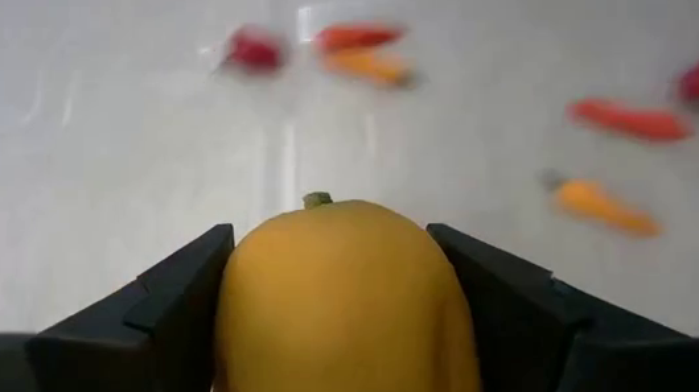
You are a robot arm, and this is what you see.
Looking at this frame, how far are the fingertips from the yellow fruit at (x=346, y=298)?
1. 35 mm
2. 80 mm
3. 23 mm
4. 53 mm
1
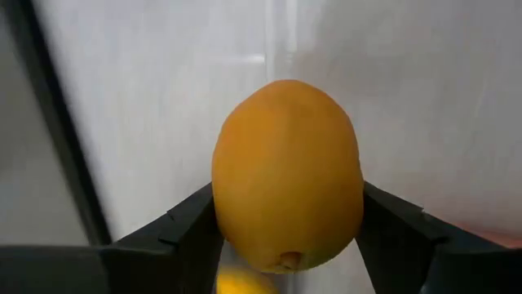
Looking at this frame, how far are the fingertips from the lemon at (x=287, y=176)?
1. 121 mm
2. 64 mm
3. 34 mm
3
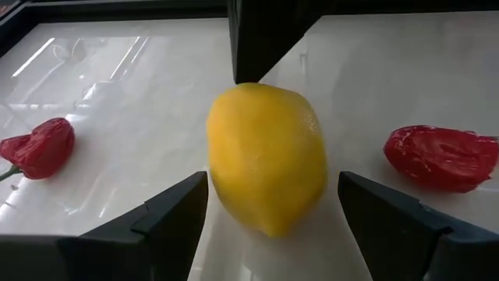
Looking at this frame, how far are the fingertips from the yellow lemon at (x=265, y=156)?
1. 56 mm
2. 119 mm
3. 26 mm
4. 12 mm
3
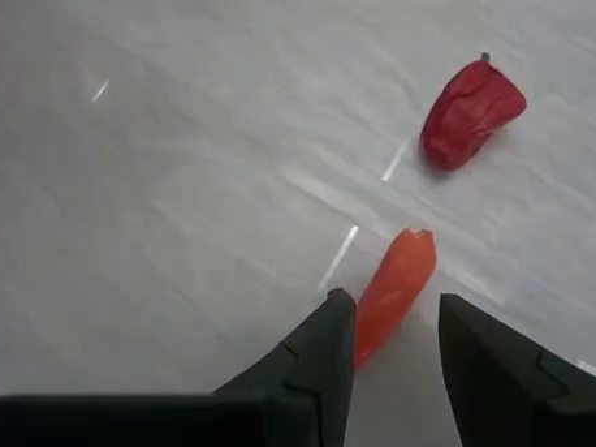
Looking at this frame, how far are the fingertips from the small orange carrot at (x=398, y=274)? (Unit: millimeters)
17 mm
